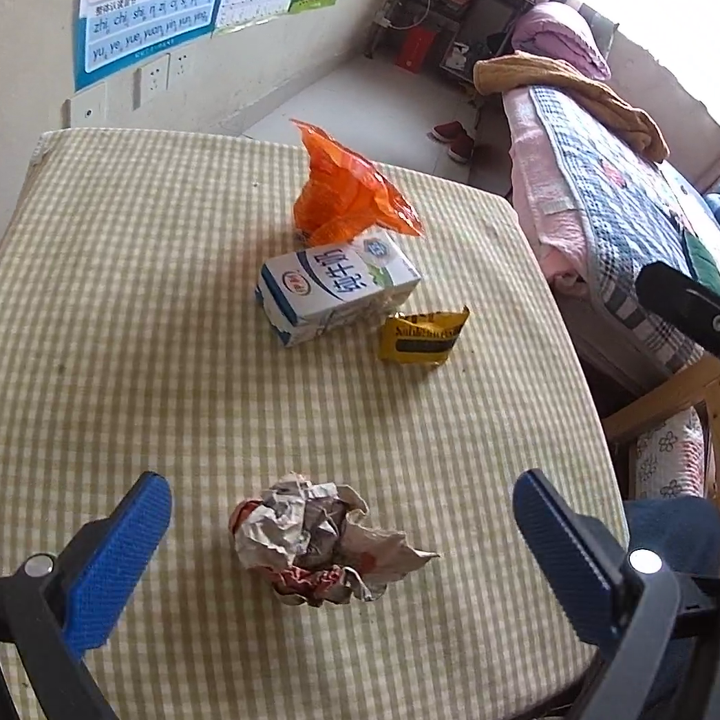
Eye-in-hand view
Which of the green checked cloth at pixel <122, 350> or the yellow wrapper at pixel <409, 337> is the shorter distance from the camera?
The green checked cloth sits closer.
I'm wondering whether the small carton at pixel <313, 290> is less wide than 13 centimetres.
Yes.
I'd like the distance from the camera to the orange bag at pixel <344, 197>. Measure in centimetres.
About 29.1 centimetres from the camera.
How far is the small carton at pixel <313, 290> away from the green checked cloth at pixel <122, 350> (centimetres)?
approx 13.1 centimetres
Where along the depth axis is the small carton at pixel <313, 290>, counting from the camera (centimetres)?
The small carton at pixel <313, 290> sits about 27.2 centimetres away.
